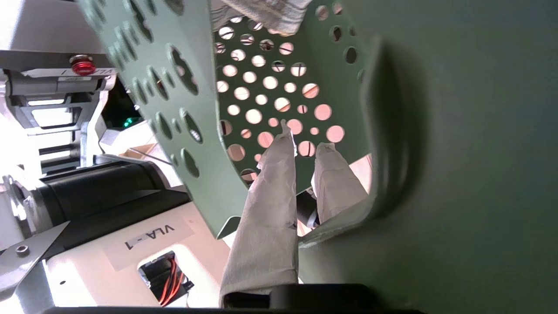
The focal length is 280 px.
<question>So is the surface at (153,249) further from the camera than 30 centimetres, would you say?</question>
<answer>yes</answer>
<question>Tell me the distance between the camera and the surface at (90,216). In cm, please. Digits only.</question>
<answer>38.8</answer>
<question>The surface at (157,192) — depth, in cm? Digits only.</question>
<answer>46.6</answer>
